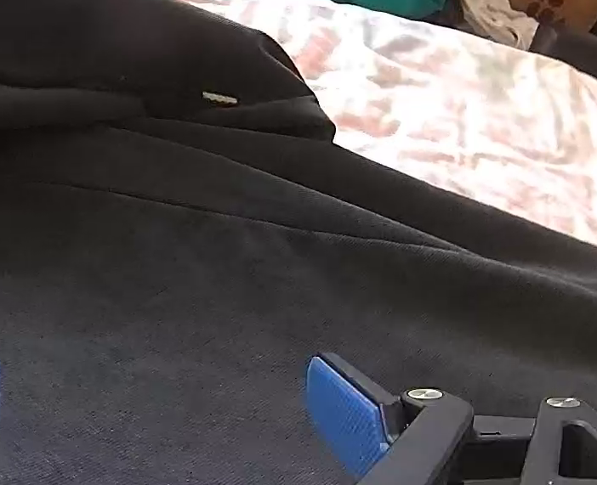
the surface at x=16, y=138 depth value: 29 centimeters
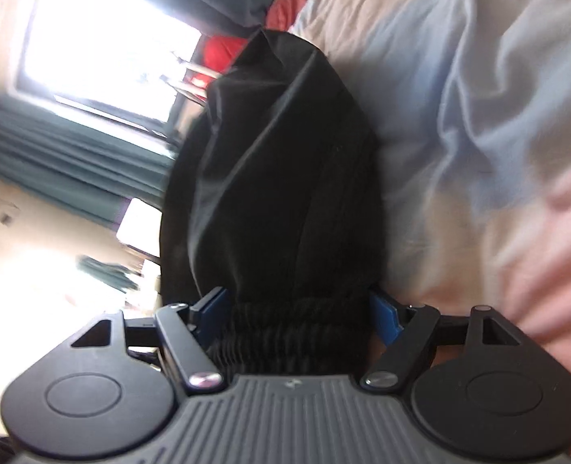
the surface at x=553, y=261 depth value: 8 centimeters
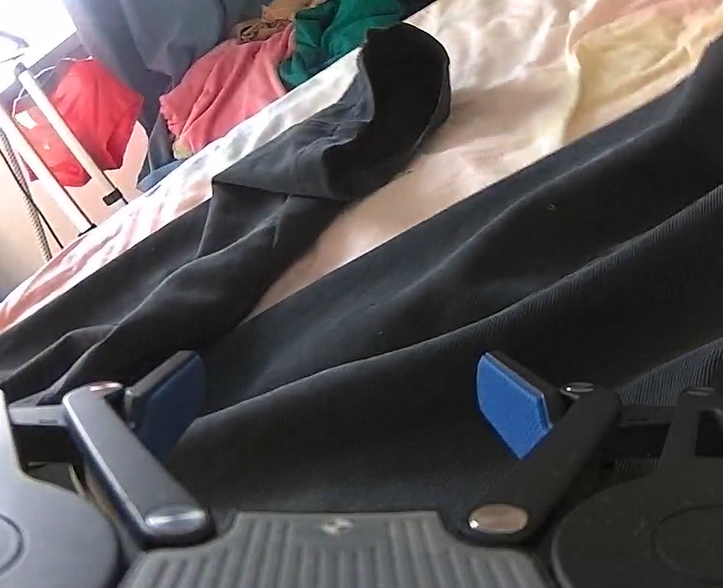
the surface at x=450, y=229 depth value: 29 centimeters
